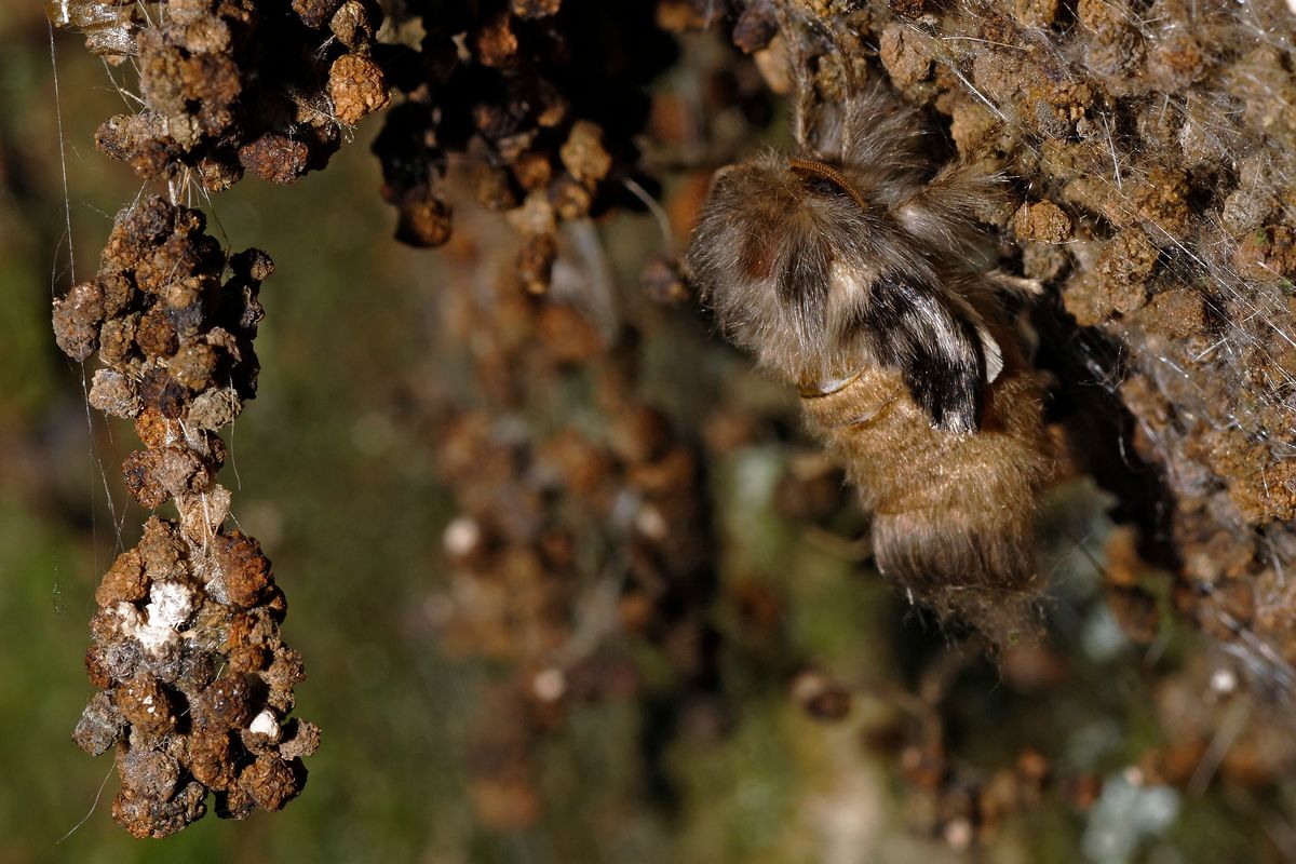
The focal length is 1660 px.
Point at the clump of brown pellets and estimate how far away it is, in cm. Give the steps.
Pixel: (189, 565)
Opposite edges: (158, 202), (200, 813)
Apparent size = sqrt((200 - 158)^2 + (813 - 202)^2) = 612 px
Actual size: about 2.1 cm
Depth = focal length * actual size / apparent size = 1660 * 2.1 / 612 = 5.7 cm
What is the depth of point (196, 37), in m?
0.054
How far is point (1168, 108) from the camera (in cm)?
5.9
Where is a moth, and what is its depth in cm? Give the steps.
Pixel: (892, 346)
Opposite edges: (798, 124), (1016, 637)
Apparent size = sqrt((1016 - 798)^2 + (637 - 124)^2) = 557 px
Actual size: about 2.2 cm
Depth = focal length * actual size / apparent size = 1660 * 2.2 / 557 = 6.6 cm
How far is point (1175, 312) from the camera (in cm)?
6.1
